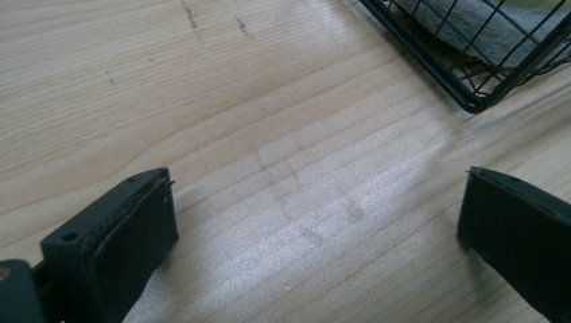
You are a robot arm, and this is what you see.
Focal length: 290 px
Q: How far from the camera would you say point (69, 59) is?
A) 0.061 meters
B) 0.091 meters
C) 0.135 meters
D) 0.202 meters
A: C
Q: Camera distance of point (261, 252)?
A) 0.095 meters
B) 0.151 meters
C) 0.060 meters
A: A
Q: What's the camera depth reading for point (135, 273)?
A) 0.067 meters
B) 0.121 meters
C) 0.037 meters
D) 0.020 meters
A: A
